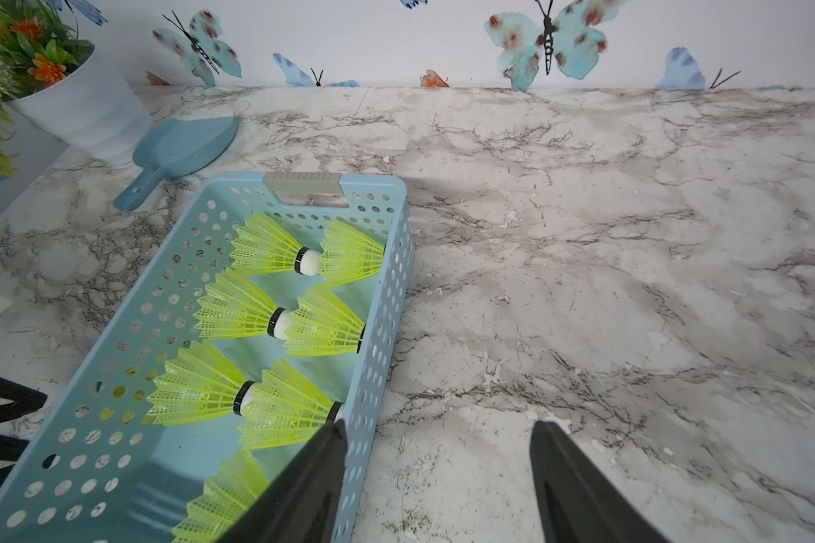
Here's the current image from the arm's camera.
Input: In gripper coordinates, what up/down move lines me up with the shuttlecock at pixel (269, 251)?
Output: 30mm down
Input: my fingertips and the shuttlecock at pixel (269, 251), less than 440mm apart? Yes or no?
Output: yes
